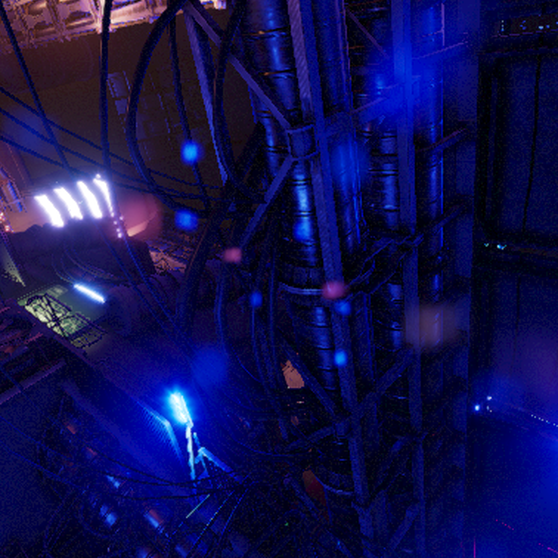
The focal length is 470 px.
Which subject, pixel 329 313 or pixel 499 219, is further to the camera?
pixel 499 219

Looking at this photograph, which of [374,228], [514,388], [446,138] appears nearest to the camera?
[446,138]

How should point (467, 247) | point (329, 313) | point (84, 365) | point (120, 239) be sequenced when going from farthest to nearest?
point (120, 239) > point (84, 365) > point (467, 247) > point (329, 313)

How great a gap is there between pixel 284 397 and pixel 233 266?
2629 mm

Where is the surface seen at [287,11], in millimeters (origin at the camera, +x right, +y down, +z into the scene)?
(98, -3263, 5679)

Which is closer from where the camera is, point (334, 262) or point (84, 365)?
point (334, 262)

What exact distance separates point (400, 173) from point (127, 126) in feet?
14.8

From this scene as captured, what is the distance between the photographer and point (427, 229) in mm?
8986

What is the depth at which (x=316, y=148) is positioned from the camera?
19.5ft

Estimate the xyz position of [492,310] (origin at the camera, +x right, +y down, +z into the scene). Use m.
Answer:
(5.01, 0.73, 11.16)

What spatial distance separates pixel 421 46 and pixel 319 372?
5813mm

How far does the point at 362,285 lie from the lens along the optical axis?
25.9ft

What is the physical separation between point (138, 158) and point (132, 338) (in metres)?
22.1

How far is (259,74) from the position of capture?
20.4 feet

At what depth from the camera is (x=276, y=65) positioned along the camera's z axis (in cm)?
602

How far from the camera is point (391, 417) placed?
11.8 meters

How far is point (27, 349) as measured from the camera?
15816 mm

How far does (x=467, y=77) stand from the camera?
28.3 feet

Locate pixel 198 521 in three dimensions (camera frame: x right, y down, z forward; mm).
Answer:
(-2022, 6078, 11962)

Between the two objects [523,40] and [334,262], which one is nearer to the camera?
[334,262]

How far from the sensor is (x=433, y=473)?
13.0 meters

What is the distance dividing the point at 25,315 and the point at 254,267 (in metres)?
13.2

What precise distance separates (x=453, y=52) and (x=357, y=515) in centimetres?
958
